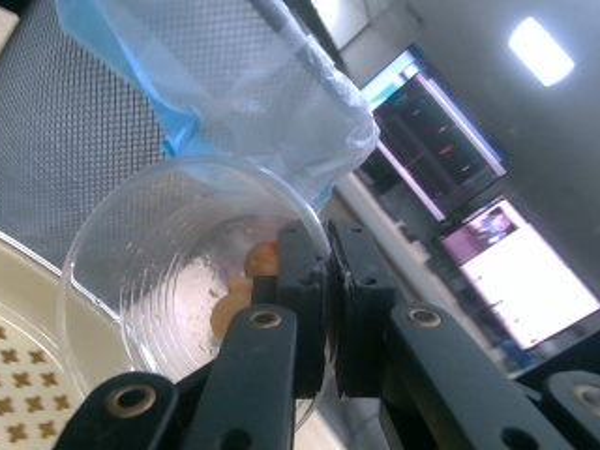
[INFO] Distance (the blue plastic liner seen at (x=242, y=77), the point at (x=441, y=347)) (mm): 156
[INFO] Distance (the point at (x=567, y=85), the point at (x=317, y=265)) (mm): 3252
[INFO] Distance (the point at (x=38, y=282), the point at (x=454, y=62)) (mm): 3262
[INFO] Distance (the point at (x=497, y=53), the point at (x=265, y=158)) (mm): 3148
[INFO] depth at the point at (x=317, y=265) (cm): 8.9
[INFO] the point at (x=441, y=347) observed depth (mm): 63
